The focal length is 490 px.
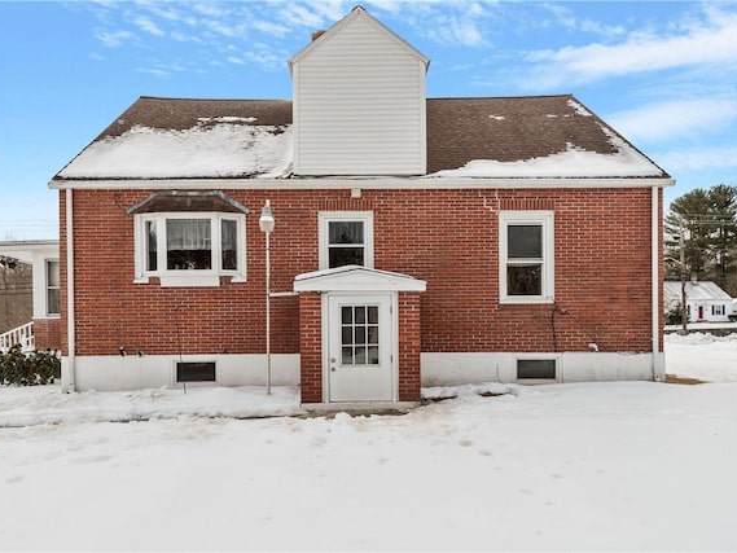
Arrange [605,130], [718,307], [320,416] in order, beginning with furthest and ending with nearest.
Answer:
1. [718,307]
2. [605,130]
3. [320,416]

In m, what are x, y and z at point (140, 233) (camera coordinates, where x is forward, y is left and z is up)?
(9.94, 4.65, 0.87)

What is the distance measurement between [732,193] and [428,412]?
5653 centimetres

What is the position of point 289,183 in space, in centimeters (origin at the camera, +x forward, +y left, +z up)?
(1013, 163, 192)

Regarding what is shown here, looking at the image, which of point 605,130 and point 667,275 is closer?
point 605,130

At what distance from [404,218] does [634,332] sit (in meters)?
5.32

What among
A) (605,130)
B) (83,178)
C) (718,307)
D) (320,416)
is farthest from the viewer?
(718,307)

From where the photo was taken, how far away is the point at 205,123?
39.7 ft

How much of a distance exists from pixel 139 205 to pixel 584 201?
911cm

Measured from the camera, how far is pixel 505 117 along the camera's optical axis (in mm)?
12740

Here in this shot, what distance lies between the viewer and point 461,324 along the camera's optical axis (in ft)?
33.8

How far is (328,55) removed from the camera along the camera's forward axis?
34.6 ft

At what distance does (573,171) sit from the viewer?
1036 cm

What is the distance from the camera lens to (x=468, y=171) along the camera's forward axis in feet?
34.2

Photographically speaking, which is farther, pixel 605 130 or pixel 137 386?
pixel 605 130

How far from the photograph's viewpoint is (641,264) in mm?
10414

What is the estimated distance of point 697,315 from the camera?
53754 millimetres

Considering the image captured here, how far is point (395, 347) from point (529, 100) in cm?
862

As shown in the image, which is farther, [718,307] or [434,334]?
[718,307]

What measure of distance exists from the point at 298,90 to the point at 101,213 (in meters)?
4.84

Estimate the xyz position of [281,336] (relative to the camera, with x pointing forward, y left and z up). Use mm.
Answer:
(10196, 1805, -1238)

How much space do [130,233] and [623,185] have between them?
1020 cm

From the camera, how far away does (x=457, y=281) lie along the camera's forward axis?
33.9ft
